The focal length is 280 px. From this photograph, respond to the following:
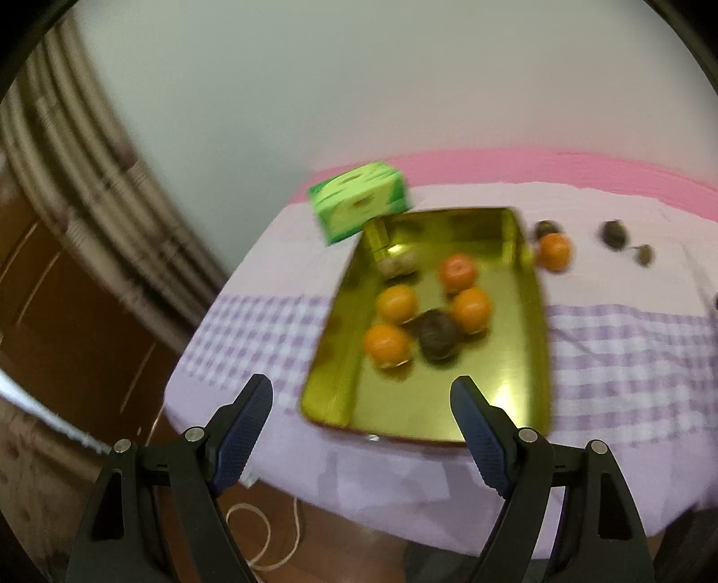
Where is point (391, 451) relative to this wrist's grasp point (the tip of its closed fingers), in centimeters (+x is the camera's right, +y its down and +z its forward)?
(2.4, 8.0, 6.0)

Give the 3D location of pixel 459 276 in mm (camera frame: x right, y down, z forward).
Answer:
(95, -24, 251)

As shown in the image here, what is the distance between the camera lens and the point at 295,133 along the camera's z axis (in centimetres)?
55.6

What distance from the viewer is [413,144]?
0.505 meters

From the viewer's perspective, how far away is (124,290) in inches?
28.39

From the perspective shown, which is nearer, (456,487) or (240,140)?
(456,487)

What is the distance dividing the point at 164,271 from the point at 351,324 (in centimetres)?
98.3

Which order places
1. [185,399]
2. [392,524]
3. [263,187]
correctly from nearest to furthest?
[392,524] → [185,399] → [263,187]

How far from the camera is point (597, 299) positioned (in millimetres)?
201

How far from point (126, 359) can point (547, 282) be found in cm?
133.7

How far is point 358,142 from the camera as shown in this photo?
1.771ft

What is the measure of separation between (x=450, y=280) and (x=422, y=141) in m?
0.394

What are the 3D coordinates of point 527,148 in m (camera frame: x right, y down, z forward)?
(0.338, -0.311, 0.419)

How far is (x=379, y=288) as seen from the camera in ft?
1.012

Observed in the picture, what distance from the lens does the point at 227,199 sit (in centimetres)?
78.4

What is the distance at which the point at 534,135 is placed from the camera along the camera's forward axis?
380mm

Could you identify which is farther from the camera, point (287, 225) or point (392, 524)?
point (287, 225)

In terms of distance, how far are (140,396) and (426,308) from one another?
126.9cm

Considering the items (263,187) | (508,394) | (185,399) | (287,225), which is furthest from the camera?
(263,187)

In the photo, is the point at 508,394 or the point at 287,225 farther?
the point at 287,225

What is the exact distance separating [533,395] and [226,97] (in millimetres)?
823

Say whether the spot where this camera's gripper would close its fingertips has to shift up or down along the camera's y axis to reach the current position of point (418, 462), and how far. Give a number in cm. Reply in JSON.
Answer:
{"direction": "down", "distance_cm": 8.5}

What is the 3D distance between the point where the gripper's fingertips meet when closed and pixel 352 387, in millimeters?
117

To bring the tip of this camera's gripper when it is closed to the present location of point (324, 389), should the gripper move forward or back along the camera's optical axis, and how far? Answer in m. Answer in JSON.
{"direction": "forward", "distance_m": 0.092}

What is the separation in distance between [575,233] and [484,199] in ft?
0.474

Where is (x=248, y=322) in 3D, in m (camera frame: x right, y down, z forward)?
(-0.147, 0.026, 0.345)

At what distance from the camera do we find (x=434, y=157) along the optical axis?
496 mm
